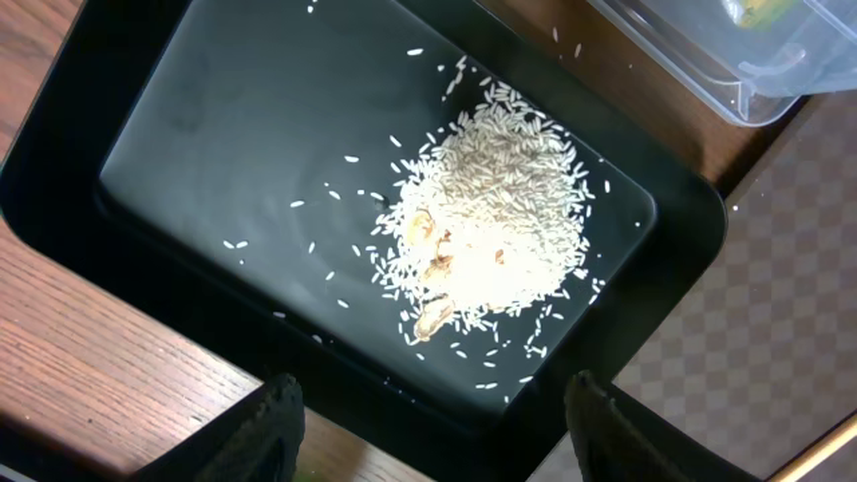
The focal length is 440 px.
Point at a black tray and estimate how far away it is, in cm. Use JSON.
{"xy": [105, 221], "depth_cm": 21.7}
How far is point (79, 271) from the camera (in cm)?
18.9
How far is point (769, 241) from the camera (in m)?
0.23
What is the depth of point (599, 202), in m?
0.22
